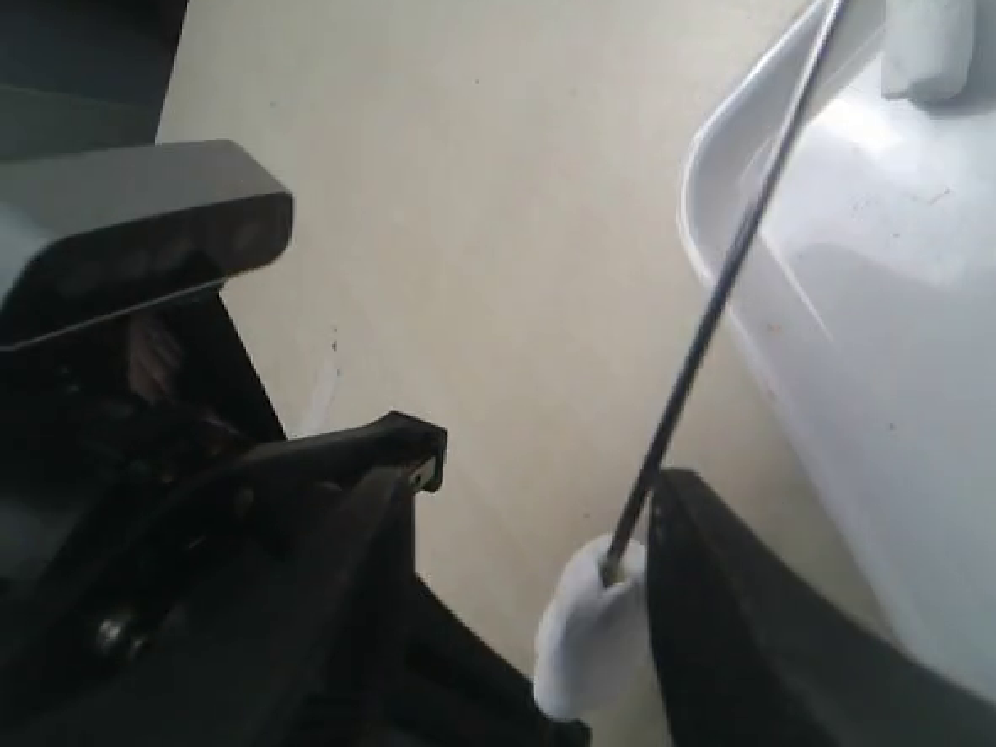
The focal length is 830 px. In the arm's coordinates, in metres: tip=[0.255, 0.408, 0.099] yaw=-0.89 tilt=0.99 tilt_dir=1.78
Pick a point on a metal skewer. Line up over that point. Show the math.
Metal skewer: pixel (723, 284)
Spot straight below the gripper: (926, 466)
Gap right in the picture ≈ -0.050 m
Gap up in the picture ≈ 0.042 m
Picture right, in the arm's axes = (cos(yaw), sin(yaw)) = (cos(-0.89), sin(-0.89)) = (0.629, -0.777)
Picture up, in the arm's axes = (-sin(yaw), cos(yaw)) = (0.777, 0.629)
Move = gap right × picture right + gap up × picture up = -0.050 × (0.629, -0.777) + 0.042 × (0.777, 0.629) = (0.001, 0.065) m
New position = tip + move = (0.255, 0.408) + (0.001, 0.065) = (0.256, 0.473) m
Distance to move = √(0.001² + 0.065²) = 0.065 m
Already lined up (within 0.02 m)? 0.065 ≥ 0.02, so no
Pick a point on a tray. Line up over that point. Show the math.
Tray: pixel (944, 361)
Spot straight below the gripper: (926, 466)
Gap right in the picture ≈ 0.003 m
Gap up in the picture ≈ 0.023 m
Picture right, in the arm's axes = (cos(yaw), sin(yaw)) = (cos(-0.89), sin(-0.89)) = (0.629, -0.777)
Picture up, in the arm's axes = (-sin(yaw), cos(yaw)) = (0.777, 0.629)
Move = gap right × picture right + gap up × picture up = 0.003 × (0.629, -0.777) + 0.023 × (0.777, 0.629) = (0.020, 0.012) m
New position = tip + move = (0.255, 0.408) + (0.020, 0.012) = (0.275, 0.420) m
Distance to move = √(0.020² + 0.012²) = 0.023 m
Already lined up (within 0.02 m)? 0.023 ≥ 0.02, so no
